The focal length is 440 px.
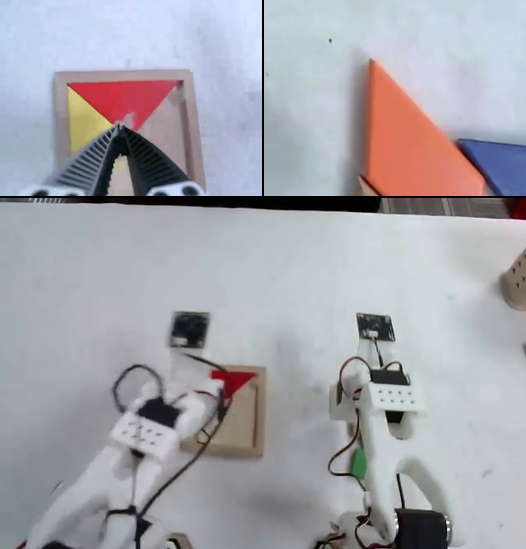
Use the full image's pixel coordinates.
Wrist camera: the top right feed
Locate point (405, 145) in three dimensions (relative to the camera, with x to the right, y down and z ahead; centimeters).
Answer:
(0.3, 1.4, 12.7)

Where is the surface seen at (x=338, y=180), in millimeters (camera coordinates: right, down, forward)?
(-17, 26, 135)

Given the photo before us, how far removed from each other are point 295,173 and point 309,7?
0.050 metres

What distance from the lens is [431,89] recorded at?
5.22 inches

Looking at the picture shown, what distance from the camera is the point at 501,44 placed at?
0.434 ft

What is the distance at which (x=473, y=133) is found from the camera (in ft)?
0.446

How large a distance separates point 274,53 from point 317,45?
0.013m

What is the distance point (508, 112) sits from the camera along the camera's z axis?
0.136m

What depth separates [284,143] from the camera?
0.431ft

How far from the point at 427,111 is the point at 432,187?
23 mm

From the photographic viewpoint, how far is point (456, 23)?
13.0 cm

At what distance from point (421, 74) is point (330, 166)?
1.52 inches

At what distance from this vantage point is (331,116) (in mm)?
131

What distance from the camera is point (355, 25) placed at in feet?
0.420
